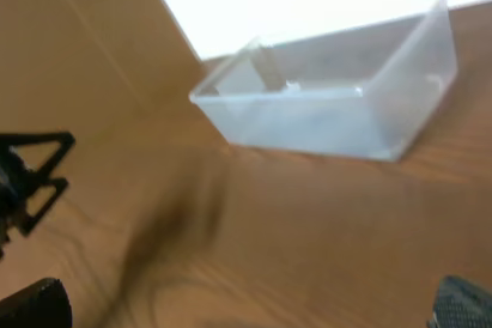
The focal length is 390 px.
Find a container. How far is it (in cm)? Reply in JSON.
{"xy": [334, 92], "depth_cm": 36.0}
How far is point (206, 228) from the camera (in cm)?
47.8
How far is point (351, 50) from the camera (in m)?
0.530
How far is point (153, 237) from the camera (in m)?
0.524
